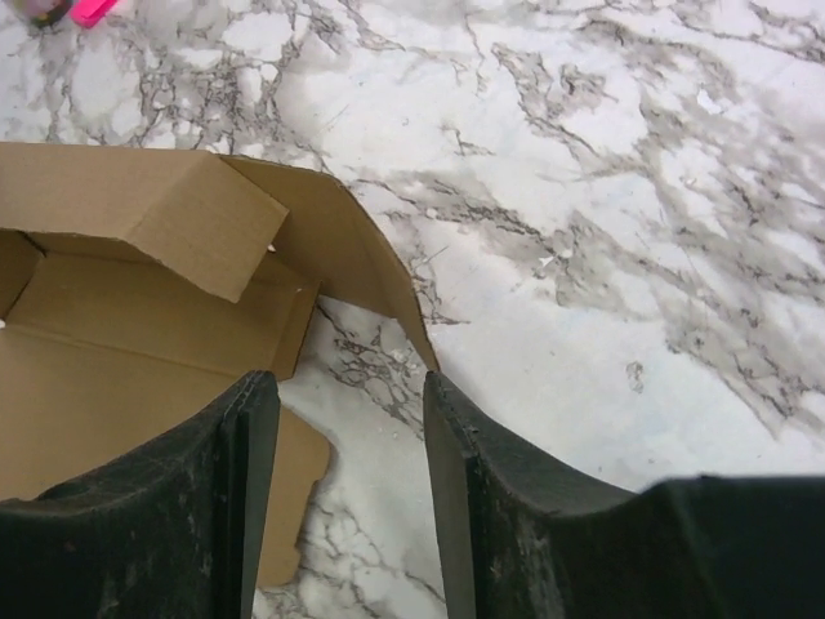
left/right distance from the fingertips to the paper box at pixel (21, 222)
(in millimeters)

left by 116 mm

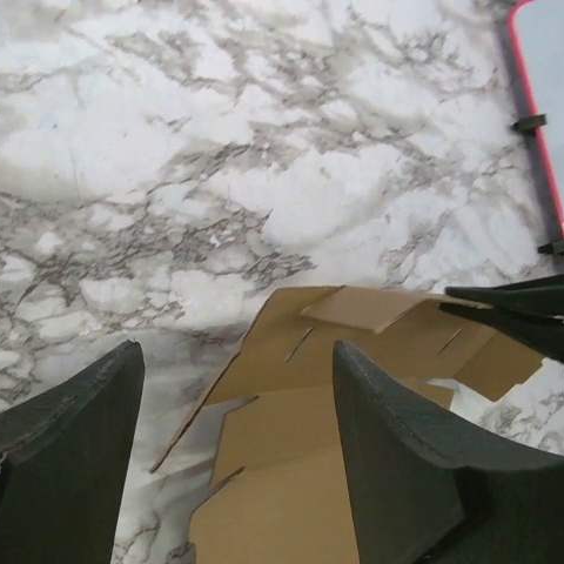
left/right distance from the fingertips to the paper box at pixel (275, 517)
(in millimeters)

right by 17 mm

